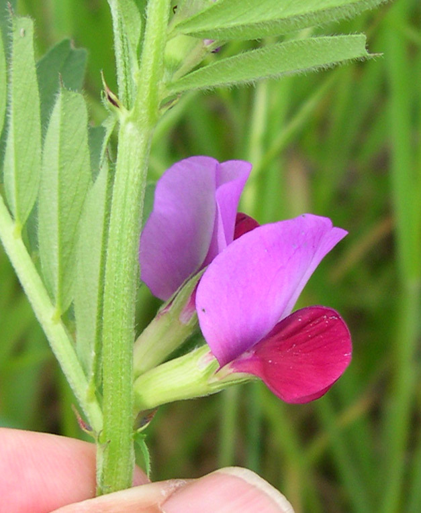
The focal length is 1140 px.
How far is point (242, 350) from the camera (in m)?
0.118
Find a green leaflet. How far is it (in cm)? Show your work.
Position in the image: (62, 193)
Edge pixels: (58, 314), (70, 92)
Span in pixels = √((70 − 58)² + (314 − 92)²) = 222 px
True span ≈ 2.3 cm
Distance from the camera = focal length × true span / span in pixels = 1140 × 2.3 / 222 = 11.8 cm
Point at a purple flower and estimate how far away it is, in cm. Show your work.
Position in the image: (268, 305)
Edge pixels: (258, 227), (293, 402)
Span in pixels = √((293 − 258)² + (402 − 227)²) = 178 px
True span ≈ 1.8 cm
Distance from the camera = focal length × true span / span in pixels = 1140 × 1.8 / 178 = 11.5 cm
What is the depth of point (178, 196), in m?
0.125
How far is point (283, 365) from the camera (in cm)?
11.6
